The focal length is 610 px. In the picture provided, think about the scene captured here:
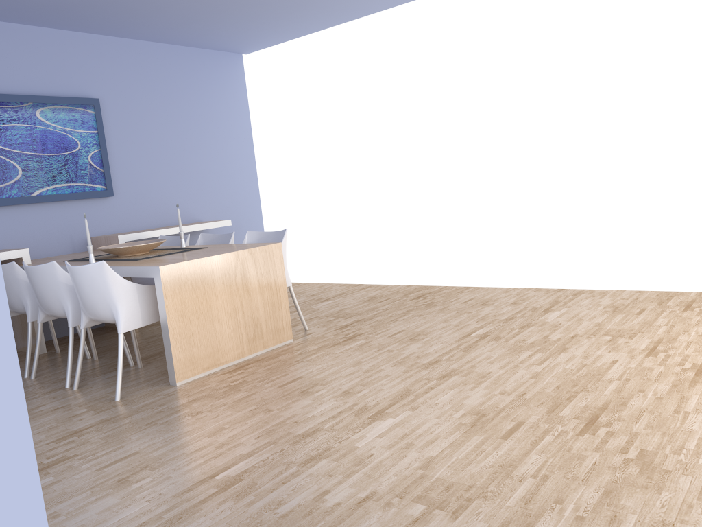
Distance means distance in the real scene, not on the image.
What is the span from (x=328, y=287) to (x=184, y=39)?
2940mm

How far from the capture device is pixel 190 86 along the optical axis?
21.3ft

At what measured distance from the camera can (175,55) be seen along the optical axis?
6349 millimetres

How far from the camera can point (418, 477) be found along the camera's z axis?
2.19 metres

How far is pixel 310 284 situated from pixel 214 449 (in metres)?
4.31

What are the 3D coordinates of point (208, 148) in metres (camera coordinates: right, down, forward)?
(-1.56, -1.26, 6.68)

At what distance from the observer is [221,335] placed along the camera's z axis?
12.6ft

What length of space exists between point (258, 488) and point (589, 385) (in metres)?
1.64

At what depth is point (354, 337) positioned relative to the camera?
169 inches

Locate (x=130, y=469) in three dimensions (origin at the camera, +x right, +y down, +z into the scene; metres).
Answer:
(-0.91, 0.85, 2.52)

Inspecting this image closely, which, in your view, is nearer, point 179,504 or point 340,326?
point 179,504

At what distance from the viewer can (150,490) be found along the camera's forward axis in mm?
2307

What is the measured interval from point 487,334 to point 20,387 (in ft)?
11.5

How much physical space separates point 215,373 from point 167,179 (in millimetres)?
3127

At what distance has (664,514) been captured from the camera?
71.3 inches

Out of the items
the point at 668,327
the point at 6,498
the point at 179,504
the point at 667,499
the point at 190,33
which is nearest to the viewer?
the point at 6,498

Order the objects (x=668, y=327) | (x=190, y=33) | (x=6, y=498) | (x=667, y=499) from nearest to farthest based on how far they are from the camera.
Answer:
(x=6, y=498) → (x=667, y=499) → (x=668, y=327) → (x=190, y=33)

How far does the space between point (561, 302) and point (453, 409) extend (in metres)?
2.24

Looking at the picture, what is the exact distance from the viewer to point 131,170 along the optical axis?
5955 mm

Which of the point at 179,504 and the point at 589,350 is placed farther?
the point at 589,350

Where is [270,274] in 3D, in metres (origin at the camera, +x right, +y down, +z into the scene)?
(-0.56, 0.07, 4.19)

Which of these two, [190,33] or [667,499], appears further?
[190,33]

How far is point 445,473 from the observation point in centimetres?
220
